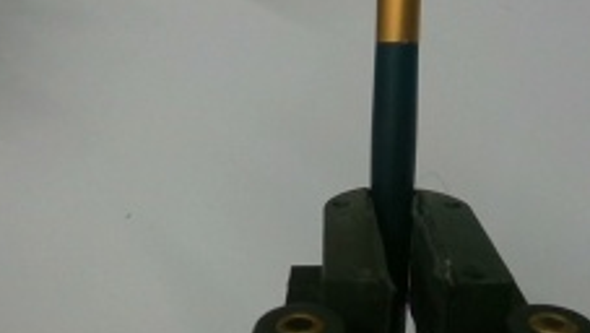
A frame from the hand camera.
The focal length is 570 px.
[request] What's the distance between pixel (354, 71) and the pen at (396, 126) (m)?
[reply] About 0.166 m
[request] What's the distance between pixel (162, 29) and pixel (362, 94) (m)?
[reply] About 0.110 m
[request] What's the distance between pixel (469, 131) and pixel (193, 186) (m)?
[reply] About 0.109 m
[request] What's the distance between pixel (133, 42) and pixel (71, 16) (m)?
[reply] About 0.046 m
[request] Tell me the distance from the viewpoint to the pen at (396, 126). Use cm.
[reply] About 8.2 cm
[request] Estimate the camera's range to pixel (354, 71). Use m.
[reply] About 0.244 m
